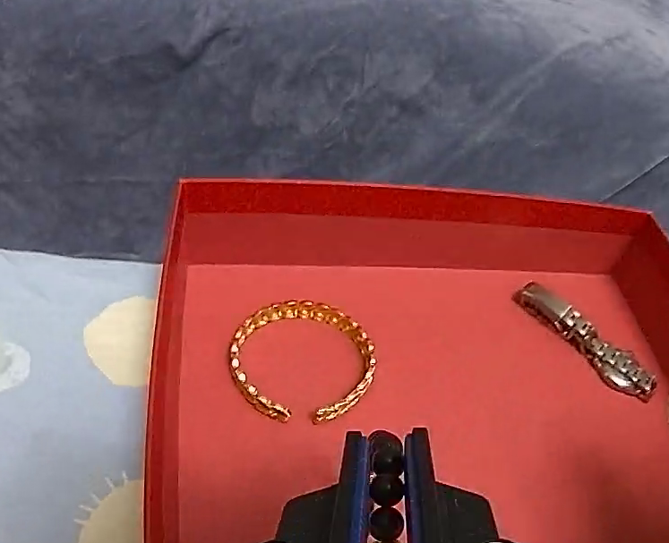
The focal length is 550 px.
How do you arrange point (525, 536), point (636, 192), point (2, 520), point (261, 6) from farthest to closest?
point (636, 192) > point (261, 6) > point (525, 536) > point (2, 520)

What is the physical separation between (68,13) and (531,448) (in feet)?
2.24

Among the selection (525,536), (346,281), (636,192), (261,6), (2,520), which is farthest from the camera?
(636,192)

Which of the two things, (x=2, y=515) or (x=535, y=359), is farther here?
(x=535, y=359)

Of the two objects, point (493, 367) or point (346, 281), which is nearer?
point (493, 367)

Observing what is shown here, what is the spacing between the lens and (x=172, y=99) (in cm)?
64.9

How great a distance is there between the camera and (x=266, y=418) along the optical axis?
207mm

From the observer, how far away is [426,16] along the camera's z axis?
1.974 feet

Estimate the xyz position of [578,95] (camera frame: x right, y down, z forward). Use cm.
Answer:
(29.8, -22.6, 62.0)

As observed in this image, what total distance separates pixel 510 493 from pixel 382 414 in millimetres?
60

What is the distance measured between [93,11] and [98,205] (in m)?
0.27

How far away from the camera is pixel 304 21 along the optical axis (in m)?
0.60

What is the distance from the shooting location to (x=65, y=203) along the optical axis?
2.380 feet

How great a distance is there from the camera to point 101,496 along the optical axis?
17.5 cm

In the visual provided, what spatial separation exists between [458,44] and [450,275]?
0.44m

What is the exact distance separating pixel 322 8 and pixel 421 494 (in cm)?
61.0

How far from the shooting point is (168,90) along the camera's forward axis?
64.2cm

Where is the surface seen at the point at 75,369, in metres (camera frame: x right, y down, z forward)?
(-0.108, 0.039, 0.210)

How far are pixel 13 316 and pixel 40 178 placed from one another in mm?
572

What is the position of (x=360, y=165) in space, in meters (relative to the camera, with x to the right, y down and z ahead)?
(0.031, -0.133, 0.682)

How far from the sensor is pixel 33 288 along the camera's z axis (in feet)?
0.77

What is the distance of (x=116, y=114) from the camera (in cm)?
65.8

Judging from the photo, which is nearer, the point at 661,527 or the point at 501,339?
the point at 661,527
